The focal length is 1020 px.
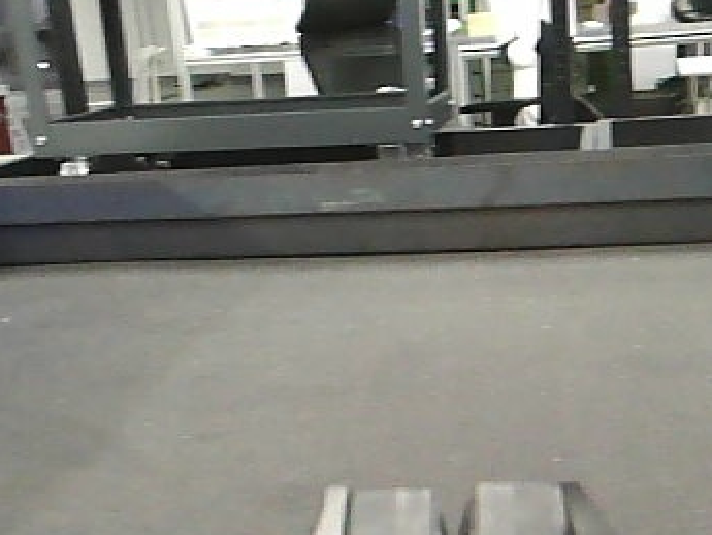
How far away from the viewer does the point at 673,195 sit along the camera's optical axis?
846 mm

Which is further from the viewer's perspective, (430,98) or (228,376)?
(430,98)

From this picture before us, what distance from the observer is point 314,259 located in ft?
3.092

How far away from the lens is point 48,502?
0.537 metres

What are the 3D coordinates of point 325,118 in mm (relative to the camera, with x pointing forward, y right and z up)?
(1587, -47, 230)

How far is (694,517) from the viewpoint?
0.448 m

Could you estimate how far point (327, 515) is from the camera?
0.358 feet

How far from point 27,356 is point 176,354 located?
0.115m

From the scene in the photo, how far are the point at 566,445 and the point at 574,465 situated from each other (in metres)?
0.022

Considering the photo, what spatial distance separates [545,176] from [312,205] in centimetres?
21.3

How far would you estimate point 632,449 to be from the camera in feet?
1.697

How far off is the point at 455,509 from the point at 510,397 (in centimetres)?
12.8

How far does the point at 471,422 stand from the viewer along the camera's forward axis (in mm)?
571

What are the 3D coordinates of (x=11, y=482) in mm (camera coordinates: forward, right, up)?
(566, -183, -115)

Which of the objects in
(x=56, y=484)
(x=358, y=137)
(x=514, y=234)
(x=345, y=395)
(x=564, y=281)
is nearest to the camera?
(x=56, y=484)

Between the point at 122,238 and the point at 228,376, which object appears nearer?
the point at 228,376

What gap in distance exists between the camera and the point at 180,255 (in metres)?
0.983

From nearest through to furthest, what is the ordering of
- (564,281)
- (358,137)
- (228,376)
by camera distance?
(228,376), (564,281), (358,137)

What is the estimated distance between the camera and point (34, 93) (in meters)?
1.661

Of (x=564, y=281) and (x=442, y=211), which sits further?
(x=442, y=211)

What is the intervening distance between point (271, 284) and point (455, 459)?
0.380m

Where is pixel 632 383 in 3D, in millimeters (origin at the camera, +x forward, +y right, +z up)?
(596, 164, -69)

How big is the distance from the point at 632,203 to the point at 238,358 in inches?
14.55
